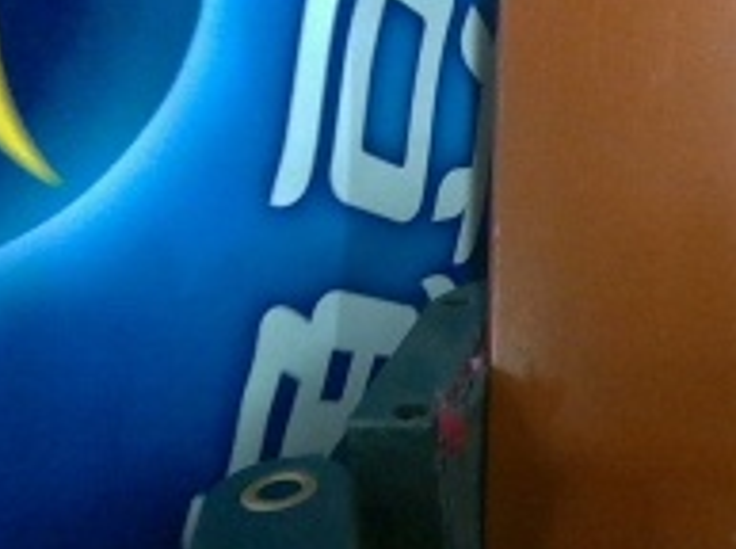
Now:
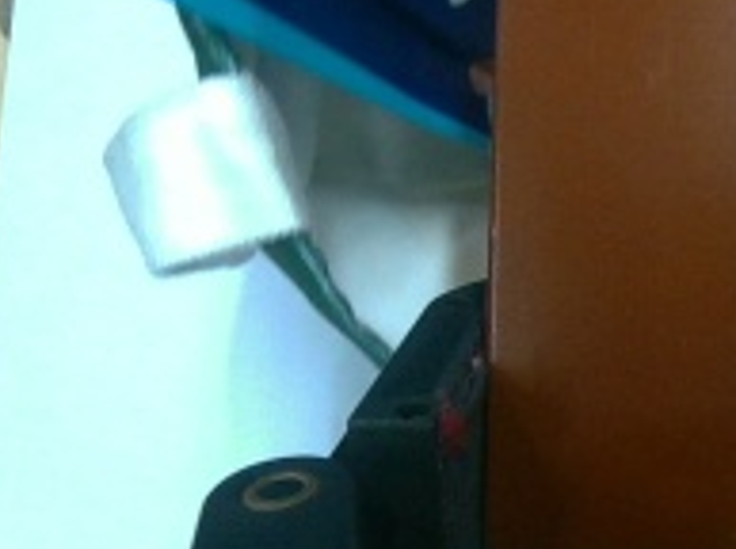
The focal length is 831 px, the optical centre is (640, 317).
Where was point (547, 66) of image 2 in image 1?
moved
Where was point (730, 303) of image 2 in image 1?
moved
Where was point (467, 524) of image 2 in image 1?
on the gripper
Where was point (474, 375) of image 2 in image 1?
on the gripper
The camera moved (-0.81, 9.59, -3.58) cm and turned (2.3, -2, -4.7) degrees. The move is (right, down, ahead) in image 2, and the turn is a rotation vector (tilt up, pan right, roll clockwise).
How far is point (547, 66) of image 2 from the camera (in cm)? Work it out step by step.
Match in image 1: it moved, so can't triangulate
Estimated depth ≈ 8.2 cm
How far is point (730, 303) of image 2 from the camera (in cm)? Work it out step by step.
Match in image 1: it moved, so can't triangulate
Estimated depth ≈ 7.9 cm
